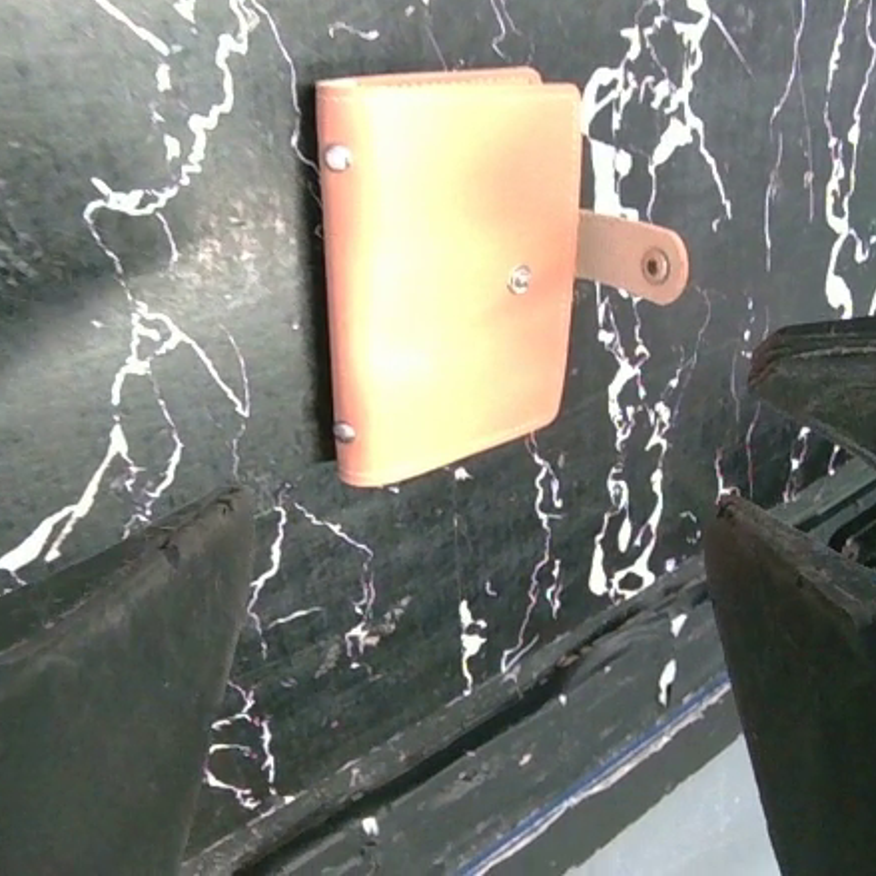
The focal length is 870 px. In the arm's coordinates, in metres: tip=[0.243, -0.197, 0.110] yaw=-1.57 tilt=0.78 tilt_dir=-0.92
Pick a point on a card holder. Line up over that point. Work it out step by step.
Card holder: pixel (459, 232)
Where the gripper would land: (241, 347)
Error right in the image: about 0.054 m
Error up in the image: about 0.025 m
Image right, in the arm's axes = (cos(yaw), sin(yaw)) = (cos(-1.57), sin(-1.57)) = (0.001, -1.000)
Image up, in the arm's axes = (-sin(yaw), cos(yaw)) = (1.000, 0.001)
Move = error right * image right + error up * image up = 0.054 * (0.001, -1.000) + 0.025 * (1.000, 0.001) = (0.025, -0.054) m
Target = tip + move = (0.243, -0.197) + (0.025, -0.054) = (0.268, -0.251) m
Distance to move = sqrt(0.025^2 + (-0.054)^2) = 0.060 m
Lined up before the move (within 0.02 m)? 0.060 >= 0.02, so no
